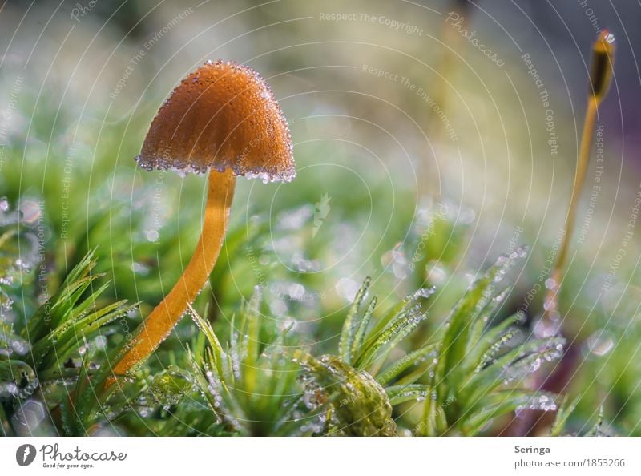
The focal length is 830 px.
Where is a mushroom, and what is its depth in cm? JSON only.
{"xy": [220, 147], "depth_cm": 6.8}
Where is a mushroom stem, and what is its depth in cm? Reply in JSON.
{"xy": [188, 278], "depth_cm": 7.5}
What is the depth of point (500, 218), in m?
0.10
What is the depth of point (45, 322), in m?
0.08
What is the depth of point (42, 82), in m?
0.09
